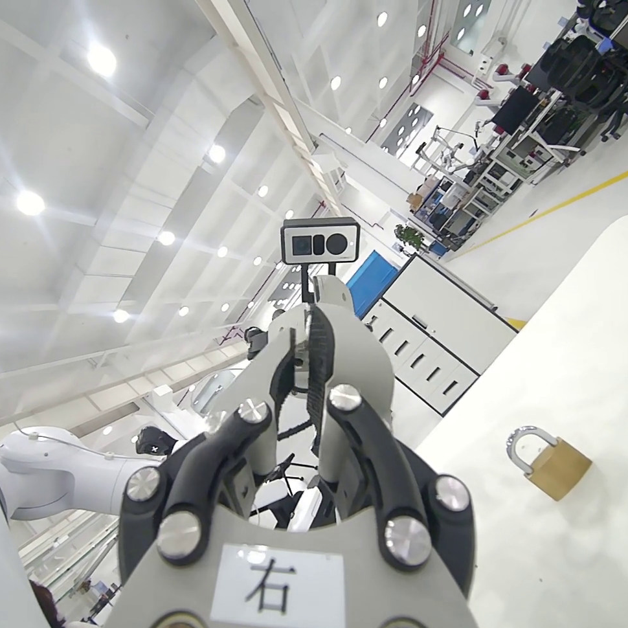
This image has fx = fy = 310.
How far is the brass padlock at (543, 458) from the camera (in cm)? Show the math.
True size ~ 4.4 cm
Edges: (528, 479), (560, 438)
Size in pixels = sqrt((560 - 528)**2 + (479 - 438)**2) = 52 px
Depth = focal length * true size / size in pixels = 310 * 4.4 / 52 = 26.2 cm
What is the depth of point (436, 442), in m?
0.51
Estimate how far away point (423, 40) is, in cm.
521.3
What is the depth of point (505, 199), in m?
5.07
